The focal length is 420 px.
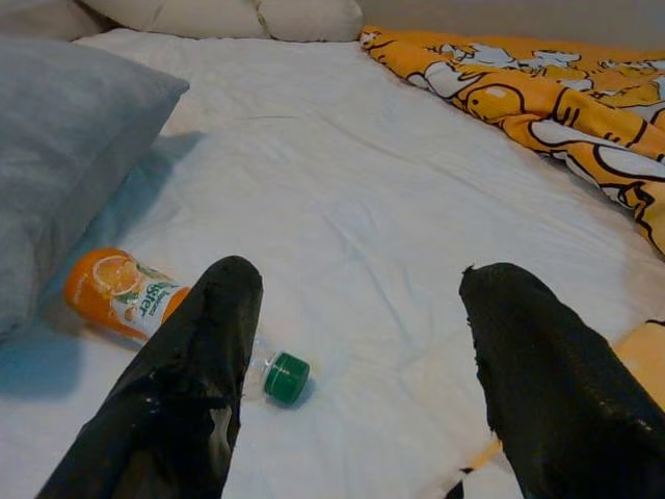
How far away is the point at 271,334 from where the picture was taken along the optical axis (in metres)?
0.349

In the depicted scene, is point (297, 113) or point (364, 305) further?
point (297, 113)

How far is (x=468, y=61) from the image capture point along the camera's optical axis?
3.186ft

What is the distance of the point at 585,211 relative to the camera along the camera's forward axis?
1.654 ft

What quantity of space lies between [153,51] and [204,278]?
43.02 inches

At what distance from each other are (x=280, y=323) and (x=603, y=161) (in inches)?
17.08

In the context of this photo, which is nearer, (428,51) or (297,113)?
(297,113)

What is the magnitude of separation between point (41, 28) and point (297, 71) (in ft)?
2.062

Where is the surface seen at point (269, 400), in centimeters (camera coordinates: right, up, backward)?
(-4.4, -10.9, -30.5)

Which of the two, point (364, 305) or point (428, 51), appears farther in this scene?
point (428, 51)

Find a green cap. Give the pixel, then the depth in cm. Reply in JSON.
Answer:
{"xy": [283, 375], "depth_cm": 28.9}

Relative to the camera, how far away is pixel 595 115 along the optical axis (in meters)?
0.593

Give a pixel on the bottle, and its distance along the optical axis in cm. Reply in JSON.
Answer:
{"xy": [135, 296], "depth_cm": 30.5}

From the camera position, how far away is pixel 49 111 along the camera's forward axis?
35.9cm

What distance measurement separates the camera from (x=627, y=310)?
1.250 feet

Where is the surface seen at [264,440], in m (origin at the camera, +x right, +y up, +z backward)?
(-0.044, -0.127, -0.283)

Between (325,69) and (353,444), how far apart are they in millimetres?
840

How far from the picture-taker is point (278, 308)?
37.2cm

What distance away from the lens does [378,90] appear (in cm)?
83.8
